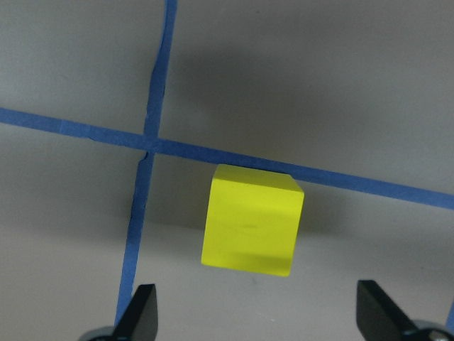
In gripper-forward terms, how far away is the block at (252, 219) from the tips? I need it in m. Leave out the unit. 0.008
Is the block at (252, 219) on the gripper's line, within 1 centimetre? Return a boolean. False
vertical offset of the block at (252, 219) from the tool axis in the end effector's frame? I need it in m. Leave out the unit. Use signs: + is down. -0.033
